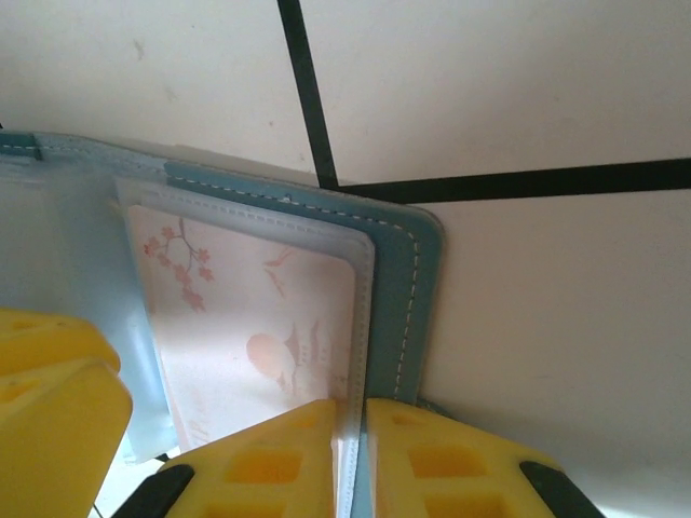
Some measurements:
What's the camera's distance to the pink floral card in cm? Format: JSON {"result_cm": 9.1}
